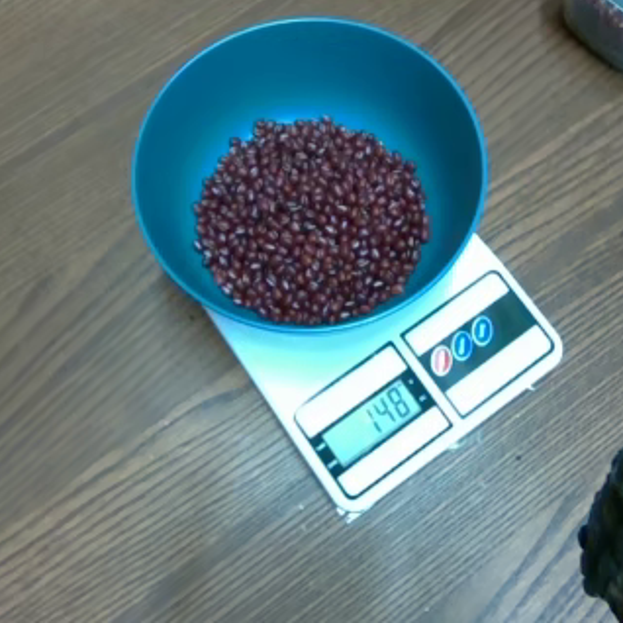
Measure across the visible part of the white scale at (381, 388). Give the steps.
Physical size ≈ 15.3 cm
Edge pixels: (278, 417), (502, 263)
Size in the image = sqrt((502 - 278)^2 + (417 - 263)^2) = 272 px
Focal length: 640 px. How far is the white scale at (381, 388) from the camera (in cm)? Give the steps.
Distance from the camera = focal length * physical size / size in the image = 640 * 15.3 / 272 = 36.0 cm
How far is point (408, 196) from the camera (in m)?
0.35
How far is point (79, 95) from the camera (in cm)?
44.8
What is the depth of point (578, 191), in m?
0.40
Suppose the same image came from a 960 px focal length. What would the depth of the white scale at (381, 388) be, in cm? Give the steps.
Distance from the camera = focal length * physical size / size in the image = 960 * 15.3 / 272 = 54.0 cm
